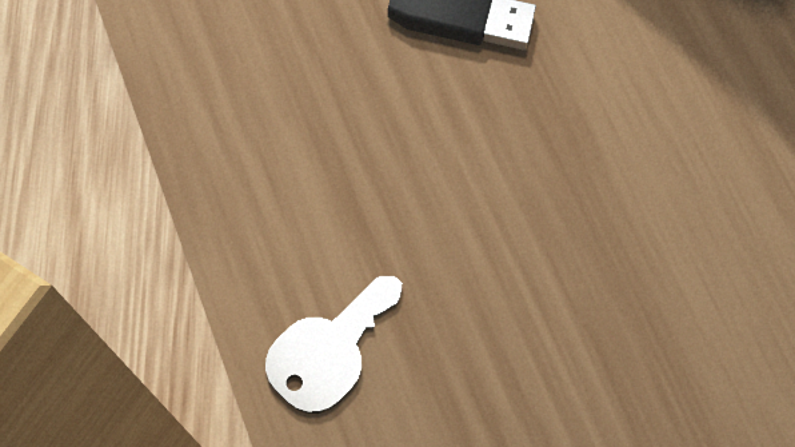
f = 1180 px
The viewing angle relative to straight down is 19 degrees.
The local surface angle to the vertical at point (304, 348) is 90 degrees.
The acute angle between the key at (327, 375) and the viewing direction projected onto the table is 42 degrees.
